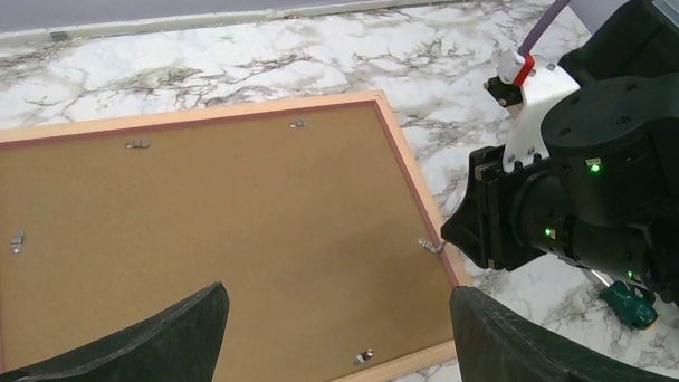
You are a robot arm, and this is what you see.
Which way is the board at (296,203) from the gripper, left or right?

Left.

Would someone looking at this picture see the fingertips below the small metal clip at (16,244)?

Yes.

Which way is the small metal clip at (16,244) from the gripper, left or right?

Left.

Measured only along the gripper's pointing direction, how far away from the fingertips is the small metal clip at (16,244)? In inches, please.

6.5 inches along the approach axis.

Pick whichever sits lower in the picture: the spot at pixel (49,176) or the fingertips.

In the picture, the fingertips appear lower than the spot at pixel (49,176).

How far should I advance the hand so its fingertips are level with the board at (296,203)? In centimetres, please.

About 25.1 centimetres along the axis.

